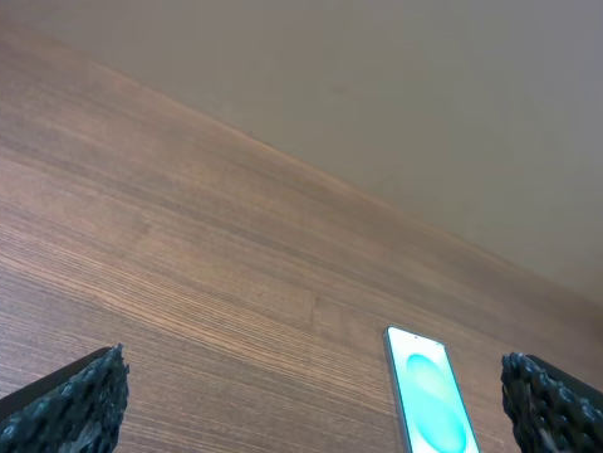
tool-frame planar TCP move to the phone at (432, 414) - Right: 90 mm and down: 212 mm.
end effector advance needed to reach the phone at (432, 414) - 161 mm.
